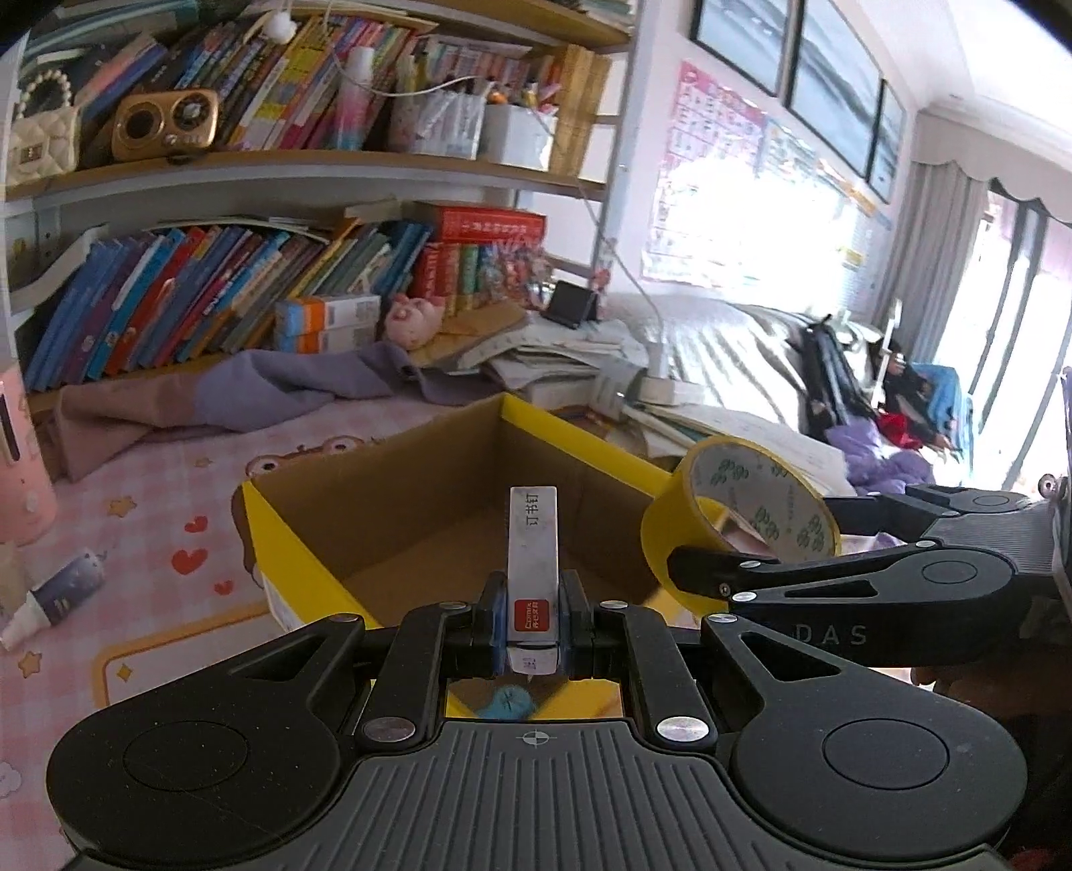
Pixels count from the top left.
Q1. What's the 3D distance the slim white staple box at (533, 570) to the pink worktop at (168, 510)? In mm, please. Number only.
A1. 434

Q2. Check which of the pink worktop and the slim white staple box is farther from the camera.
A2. pink worktop

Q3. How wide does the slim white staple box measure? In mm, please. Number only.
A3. 14

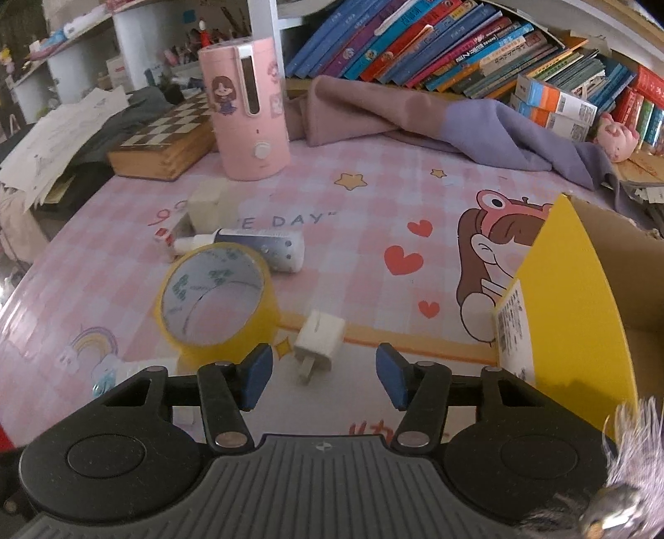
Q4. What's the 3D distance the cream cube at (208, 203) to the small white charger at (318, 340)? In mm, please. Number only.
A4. 150

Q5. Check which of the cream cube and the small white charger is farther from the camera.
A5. cream cube

